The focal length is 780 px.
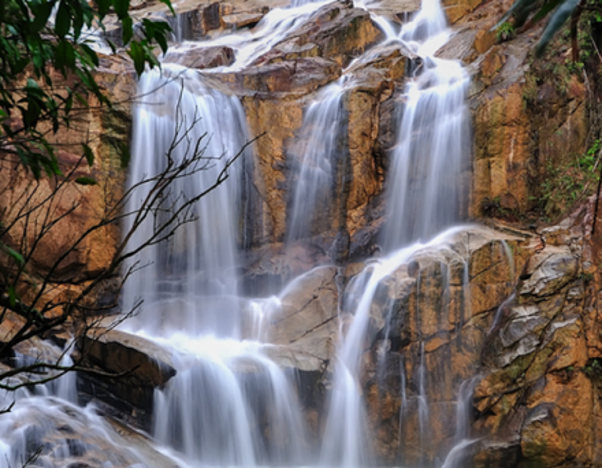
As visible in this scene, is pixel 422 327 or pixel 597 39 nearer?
pixel 422 327

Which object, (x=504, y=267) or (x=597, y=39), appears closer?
(x=504, y=267)

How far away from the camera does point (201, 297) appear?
12865mm

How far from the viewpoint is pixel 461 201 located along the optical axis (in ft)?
42.9

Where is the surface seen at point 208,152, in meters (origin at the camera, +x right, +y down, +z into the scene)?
(-1.62, -1.43, 13.54)

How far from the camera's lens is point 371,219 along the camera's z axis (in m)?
13.4

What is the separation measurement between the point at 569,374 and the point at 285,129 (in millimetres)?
6278

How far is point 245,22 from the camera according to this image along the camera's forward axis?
16.9m

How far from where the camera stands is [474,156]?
1308cm

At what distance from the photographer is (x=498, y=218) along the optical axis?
42.1 ft

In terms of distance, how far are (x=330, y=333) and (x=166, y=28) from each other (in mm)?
9442

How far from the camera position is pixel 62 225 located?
12.1 m

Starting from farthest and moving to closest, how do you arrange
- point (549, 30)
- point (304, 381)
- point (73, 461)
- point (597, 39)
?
point (597, 39)
point (304, 381)
point (73, 461)
point (549, 30)

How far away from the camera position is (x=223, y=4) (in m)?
17.7

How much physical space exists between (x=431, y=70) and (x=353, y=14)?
233 cm

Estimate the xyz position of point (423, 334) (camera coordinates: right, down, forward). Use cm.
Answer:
(177, 144, 1129)

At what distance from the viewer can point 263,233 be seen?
44.4 ft

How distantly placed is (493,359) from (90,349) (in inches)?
218

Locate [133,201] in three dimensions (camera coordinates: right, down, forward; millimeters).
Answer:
(-2762, -535, 12767)

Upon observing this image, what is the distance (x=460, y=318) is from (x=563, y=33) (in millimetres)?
6939

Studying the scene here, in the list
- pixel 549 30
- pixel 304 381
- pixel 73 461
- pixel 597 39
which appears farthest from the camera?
pixel 597 39

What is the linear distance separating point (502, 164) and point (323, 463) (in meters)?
5.64
